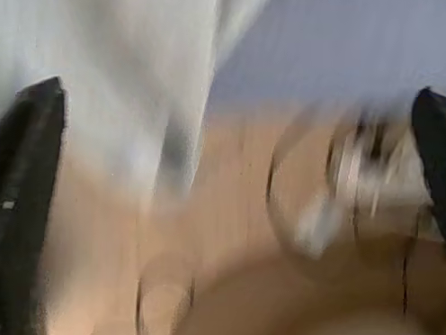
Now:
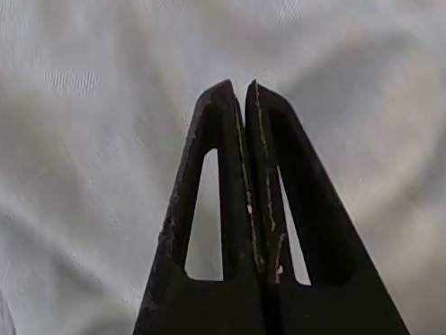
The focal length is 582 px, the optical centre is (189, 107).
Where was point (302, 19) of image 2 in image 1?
out of view
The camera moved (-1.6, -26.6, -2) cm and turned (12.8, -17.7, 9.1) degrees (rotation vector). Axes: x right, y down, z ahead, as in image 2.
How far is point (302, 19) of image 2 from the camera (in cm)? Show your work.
Match in image 1: out of view, so can't triangulate
Estimated depth ≈ 20.4 cm
